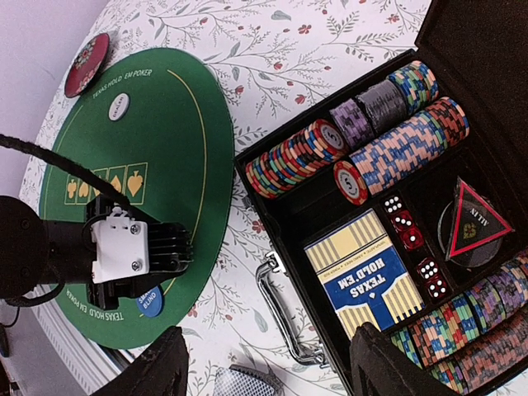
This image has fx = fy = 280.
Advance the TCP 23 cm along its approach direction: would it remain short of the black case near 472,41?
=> no
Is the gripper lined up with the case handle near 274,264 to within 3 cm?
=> no
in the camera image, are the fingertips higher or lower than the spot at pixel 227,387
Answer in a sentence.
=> The fingertips are higher in the camera image.
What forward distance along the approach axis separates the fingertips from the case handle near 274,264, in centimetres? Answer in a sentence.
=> The forward offset of the case handle near 274,264 from the gripper's fingertips along the gripper's pointing direction is 12.9 cm.
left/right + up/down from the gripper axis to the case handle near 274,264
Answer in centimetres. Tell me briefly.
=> You'd move 0.7 cm right and 6.7 cm down.
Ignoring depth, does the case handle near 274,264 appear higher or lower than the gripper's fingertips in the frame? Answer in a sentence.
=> In the frame, the case handle near 274,264 appears higher than the gripper's fingertips.
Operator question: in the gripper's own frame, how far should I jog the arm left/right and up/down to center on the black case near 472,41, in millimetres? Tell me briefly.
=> The gripper should go 157 mm right and 129 mm up.
